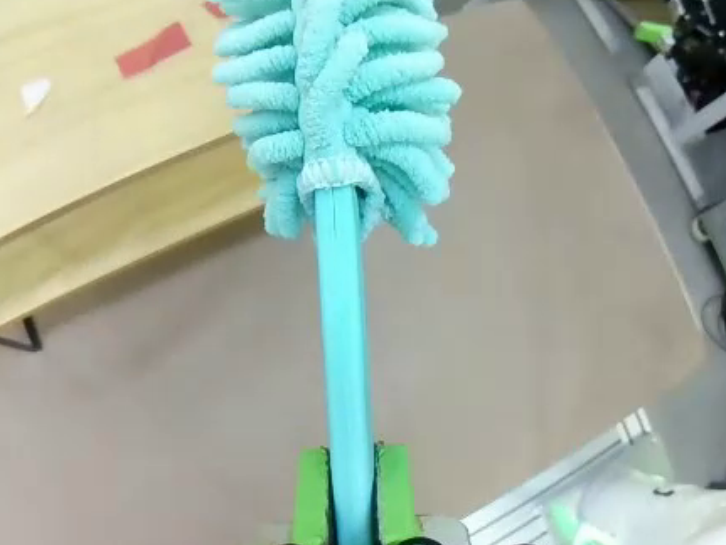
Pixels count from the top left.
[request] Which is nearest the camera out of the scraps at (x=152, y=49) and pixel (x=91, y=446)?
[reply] scraps at (x=152, y=49)
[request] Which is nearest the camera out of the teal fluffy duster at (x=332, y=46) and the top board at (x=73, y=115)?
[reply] teal fluffy duster
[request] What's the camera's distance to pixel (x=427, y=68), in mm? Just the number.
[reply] 130
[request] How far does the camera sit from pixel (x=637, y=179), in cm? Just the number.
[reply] 193.9
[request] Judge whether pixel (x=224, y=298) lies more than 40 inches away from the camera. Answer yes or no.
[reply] no
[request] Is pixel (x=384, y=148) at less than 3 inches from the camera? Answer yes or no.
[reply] no
